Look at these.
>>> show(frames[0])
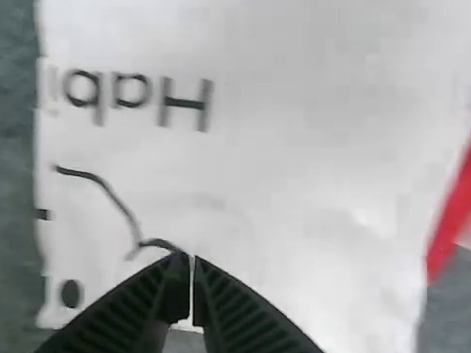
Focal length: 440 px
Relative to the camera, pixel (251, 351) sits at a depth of 3.6 in.
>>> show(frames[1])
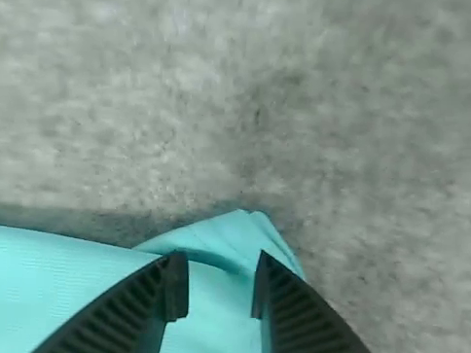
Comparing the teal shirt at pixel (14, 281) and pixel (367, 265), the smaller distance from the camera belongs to the teal shirt at pixel (14, 281).
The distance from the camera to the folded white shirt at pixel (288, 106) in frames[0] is 7.3 in.
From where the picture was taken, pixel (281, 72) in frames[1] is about 5.9 in away.
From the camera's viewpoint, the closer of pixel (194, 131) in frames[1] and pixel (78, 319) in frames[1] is pixel (78, 319) in frames[1].
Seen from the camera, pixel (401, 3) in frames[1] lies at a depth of 5.8 in.
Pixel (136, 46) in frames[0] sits 6.8 in from the camera.
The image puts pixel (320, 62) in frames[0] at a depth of 7.2 in.
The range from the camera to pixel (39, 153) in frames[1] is 5.9 in.
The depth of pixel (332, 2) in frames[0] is 7.0 in.
